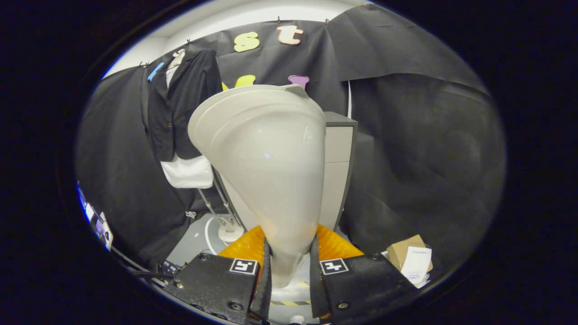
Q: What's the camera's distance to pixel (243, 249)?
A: 8.4 centimeters.
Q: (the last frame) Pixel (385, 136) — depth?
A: 65.6 centimeters.
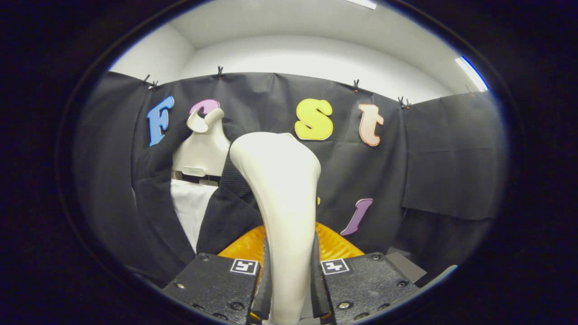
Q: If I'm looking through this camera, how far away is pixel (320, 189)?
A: 67.7 centimeters.
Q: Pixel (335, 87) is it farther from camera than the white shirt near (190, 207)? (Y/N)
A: Y.
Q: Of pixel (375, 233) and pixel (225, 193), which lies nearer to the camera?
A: Pixel (225, 193).
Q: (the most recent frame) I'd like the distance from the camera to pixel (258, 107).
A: 66.1 centimeters.
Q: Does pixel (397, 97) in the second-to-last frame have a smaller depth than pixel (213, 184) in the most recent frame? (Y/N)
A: N.
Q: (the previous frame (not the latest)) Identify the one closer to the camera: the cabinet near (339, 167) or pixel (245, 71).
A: The cabinet near (339, 167).
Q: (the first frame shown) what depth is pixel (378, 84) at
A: 55.5 centimeters.
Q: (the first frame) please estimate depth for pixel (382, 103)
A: 59.3 centimeters.
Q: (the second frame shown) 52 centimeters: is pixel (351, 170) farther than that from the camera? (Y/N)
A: Y.
